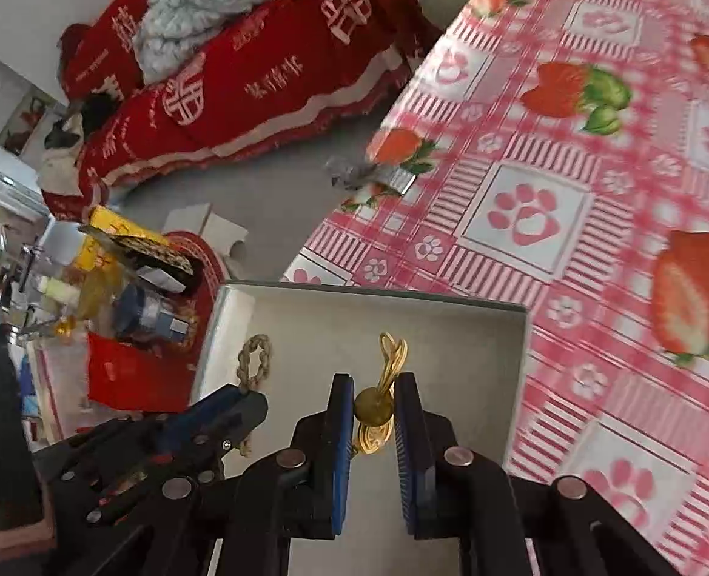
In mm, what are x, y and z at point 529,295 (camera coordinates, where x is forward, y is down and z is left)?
(197, 4, -100)

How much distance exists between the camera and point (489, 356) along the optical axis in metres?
0.187

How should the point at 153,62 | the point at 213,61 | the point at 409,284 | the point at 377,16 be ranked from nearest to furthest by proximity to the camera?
the point at 409,284 < the point at 377,16 < the point at 213,61 < the point at 153,62

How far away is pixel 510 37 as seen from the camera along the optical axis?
0.273 m

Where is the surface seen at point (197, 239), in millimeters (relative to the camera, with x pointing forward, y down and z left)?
(773, -108, 348)

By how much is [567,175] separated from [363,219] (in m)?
0.153

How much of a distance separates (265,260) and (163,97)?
0.778 meters

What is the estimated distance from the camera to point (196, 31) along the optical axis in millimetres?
1032

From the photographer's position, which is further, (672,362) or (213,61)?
(213,61)

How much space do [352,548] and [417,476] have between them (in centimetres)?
16.6

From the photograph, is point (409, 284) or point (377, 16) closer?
point (409, 284)

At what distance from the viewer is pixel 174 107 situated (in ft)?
3.702

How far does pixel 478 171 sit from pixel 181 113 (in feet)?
4.130

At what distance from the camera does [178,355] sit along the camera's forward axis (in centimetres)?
61.6

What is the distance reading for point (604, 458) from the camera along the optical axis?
0.474 feet

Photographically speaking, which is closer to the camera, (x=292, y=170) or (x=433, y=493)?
(x=433, y=493)

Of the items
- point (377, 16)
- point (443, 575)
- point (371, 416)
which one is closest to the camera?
point (371, 416)

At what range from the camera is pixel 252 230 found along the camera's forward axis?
4.006ft

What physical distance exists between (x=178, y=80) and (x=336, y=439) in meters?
1.435

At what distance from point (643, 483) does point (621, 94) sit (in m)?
0.263

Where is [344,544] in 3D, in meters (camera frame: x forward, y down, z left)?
(0.190, 0.157, 0.008)

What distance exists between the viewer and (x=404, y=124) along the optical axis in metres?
0.291

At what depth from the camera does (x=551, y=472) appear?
157mm
